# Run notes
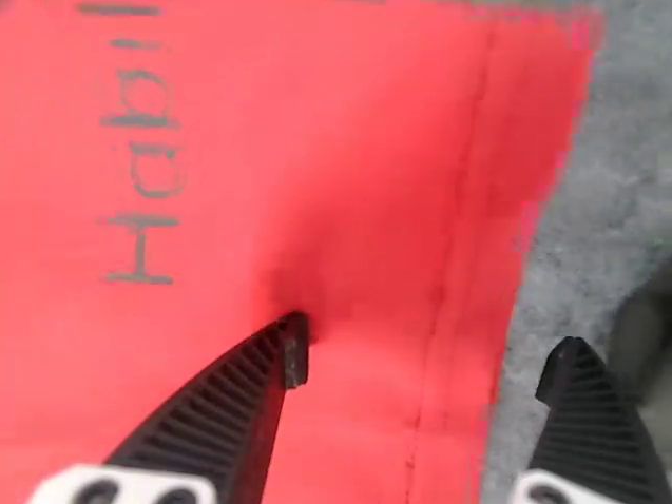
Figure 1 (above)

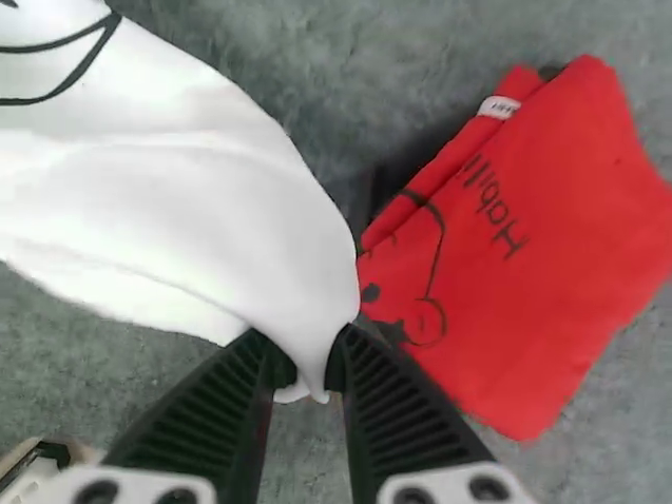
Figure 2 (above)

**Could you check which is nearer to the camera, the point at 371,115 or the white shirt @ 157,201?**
white shirt @ 157,201

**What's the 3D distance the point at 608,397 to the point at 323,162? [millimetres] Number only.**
256

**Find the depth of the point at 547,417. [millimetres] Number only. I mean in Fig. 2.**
271

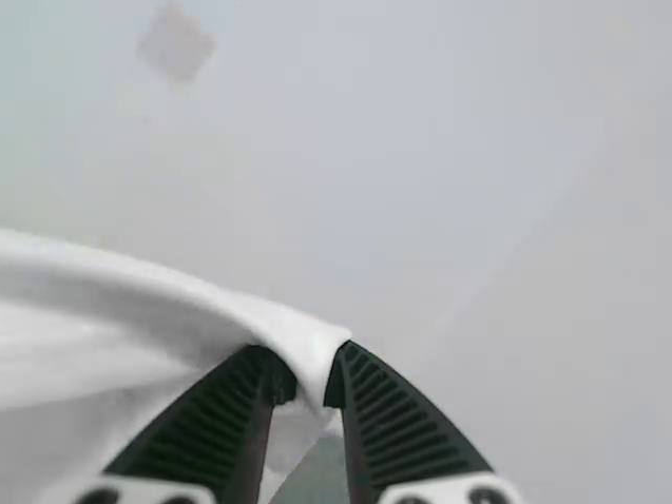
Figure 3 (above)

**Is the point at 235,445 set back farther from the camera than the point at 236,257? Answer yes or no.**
No.

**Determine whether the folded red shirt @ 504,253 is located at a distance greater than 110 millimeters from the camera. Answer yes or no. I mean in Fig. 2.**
Yes.

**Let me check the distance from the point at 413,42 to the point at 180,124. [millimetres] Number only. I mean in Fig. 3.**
252

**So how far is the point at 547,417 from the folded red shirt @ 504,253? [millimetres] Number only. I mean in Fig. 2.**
99

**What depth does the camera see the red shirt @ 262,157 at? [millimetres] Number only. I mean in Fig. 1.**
123

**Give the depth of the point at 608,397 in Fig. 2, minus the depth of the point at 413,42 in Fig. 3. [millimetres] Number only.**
-148

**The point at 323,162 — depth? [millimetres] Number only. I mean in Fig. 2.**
267

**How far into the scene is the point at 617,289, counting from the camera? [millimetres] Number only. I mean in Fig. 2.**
271

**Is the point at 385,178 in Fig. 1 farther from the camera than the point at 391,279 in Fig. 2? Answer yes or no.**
No.

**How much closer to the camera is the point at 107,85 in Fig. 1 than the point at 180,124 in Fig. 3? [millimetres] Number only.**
376

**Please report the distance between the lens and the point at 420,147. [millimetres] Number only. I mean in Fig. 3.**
516

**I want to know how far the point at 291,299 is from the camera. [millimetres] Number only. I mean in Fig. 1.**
132

